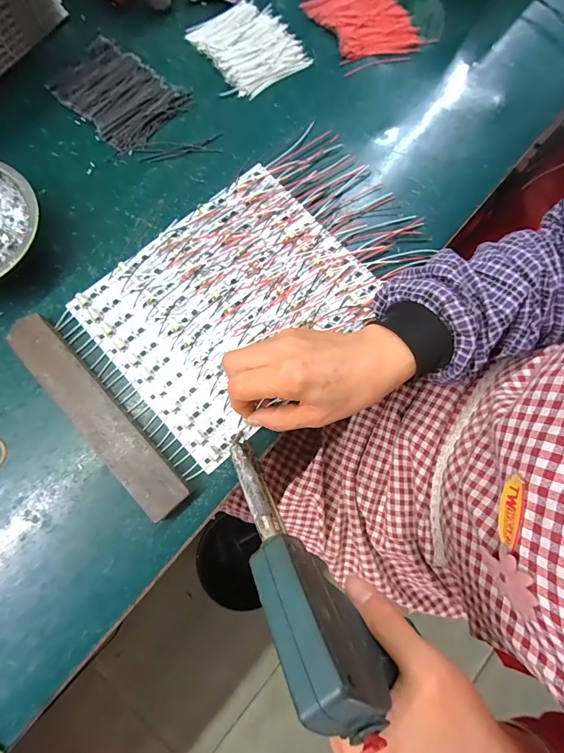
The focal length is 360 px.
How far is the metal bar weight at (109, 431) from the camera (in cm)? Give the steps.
Endpoints: (17, 320), (175, 509)
Actual size ≈ 19.9 cm
Apparent size = √((175 − 17)² + (509 − 320)²) = 246 px
Depth = focal length × actual size ÷ apparent size = 360 × 19.9 ÷ 246 = 29.1 cm
